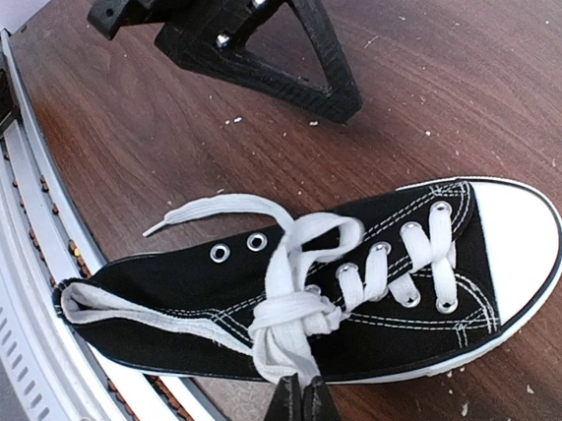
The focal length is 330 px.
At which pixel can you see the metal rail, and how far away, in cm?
(36, 302), 19.0 cm

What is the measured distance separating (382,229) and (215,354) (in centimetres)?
9.1

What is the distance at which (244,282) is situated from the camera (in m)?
0.141

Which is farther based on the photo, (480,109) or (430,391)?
(480,109)

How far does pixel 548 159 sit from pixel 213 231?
22.2 cm

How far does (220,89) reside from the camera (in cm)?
22.7

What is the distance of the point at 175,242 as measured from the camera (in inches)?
7.54

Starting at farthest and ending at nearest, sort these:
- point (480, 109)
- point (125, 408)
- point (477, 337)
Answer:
point (480, 109), point (125, 408), point (477, 337)

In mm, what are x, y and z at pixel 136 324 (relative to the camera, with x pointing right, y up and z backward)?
(-67, -52, -137)

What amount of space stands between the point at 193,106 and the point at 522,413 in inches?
11.24

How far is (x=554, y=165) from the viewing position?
0.551 ft

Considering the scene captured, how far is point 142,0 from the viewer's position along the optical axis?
0.084 metres

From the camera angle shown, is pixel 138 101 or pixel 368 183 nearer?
pixel 368 183

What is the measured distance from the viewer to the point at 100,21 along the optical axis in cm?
8.9

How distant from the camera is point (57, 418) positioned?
156 millimetres

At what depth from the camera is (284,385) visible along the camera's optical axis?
0.083 meters

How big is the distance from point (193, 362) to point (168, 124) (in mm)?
161

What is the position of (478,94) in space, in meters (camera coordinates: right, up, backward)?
(0.137, 0.081, -0.195)
